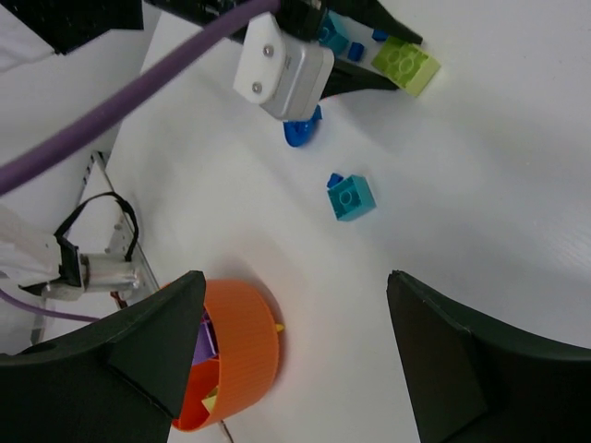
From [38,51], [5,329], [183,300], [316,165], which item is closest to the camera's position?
[183,300]

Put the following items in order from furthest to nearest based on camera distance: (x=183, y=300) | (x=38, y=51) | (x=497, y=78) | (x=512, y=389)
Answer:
(x=497, y=78)
(x=38, y=51)
(x=183, y=300)
(x=512, y=389)

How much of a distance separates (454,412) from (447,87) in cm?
27.6

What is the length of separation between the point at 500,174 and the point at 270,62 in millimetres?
188

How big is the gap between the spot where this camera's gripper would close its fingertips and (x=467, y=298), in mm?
186

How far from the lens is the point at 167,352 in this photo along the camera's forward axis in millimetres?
106

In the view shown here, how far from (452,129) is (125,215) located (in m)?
0.591

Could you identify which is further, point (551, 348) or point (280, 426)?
point (280, 426)

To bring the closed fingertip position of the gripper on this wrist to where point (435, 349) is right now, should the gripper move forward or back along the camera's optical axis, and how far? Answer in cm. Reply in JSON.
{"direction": "back", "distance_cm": 5.0}

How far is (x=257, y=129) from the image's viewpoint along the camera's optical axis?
0.451m

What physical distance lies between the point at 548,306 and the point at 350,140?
0.216 metres

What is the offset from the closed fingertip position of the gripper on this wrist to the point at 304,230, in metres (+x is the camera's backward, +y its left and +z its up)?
(-0.242, -0.005, 0.017)

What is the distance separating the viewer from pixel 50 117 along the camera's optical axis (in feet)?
2.395

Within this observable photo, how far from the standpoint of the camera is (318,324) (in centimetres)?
37.1

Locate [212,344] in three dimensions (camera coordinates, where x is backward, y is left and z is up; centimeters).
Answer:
(-32.3, 8.0, -10.6)

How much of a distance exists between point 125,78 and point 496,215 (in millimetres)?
774

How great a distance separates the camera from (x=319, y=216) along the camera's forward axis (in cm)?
37.8

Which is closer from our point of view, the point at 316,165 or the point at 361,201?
the point at 361,201

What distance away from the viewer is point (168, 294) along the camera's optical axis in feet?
0.373

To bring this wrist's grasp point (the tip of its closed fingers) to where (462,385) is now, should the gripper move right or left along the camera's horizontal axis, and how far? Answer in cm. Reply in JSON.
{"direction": "right", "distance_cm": 3.9}

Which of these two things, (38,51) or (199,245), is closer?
(38,51)

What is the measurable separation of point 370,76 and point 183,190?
0.361 meters

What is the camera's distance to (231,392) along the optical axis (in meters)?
0.333

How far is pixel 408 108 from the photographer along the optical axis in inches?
12.56

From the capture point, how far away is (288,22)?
0.178 metres

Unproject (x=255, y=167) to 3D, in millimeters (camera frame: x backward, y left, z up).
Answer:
(-448, 58, 72)

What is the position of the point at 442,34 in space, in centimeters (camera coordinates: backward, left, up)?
(-30.2, -11.8, 16.1)
